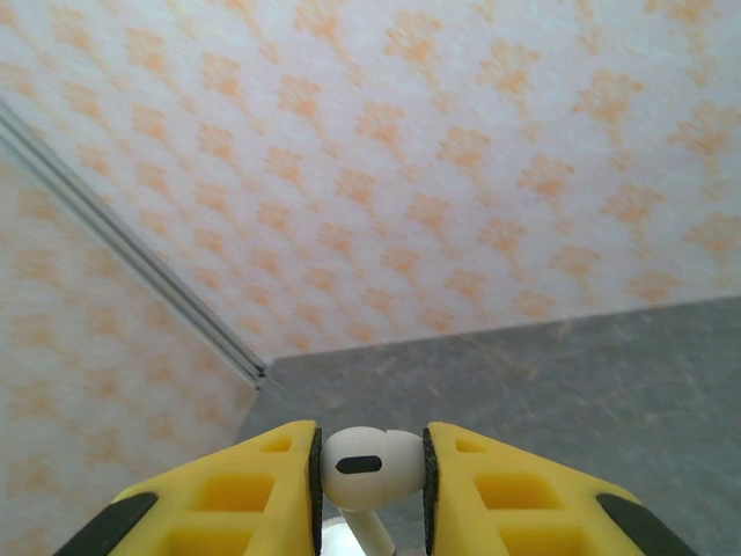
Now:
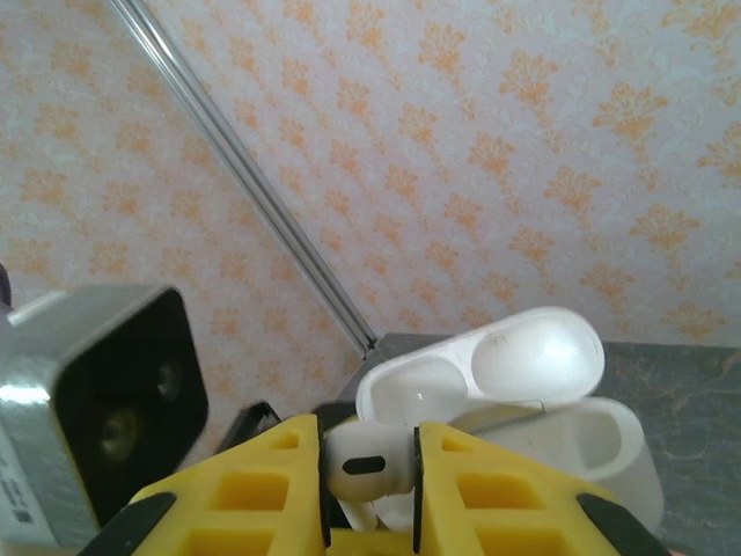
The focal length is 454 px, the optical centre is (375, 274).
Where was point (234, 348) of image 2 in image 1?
[116, 408]
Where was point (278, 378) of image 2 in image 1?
[170, 428]
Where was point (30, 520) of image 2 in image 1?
out of view
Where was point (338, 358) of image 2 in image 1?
[230, 393]
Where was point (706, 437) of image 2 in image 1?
[555, 395]
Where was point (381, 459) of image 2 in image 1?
moved
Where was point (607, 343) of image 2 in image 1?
[472, 333]
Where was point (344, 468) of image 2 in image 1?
moved
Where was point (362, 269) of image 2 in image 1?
[243, 301]
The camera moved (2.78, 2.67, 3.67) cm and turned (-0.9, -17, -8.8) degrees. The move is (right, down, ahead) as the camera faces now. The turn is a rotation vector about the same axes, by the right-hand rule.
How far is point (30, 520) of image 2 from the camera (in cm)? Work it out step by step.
In image 1: out of view, so can't triangulate
Estimated depth: about 8.2 cm
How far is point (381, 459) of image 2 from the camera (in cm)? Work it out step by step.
In image 1: it moved, so can't triangulate
Estimated depth: about 8.0 cm
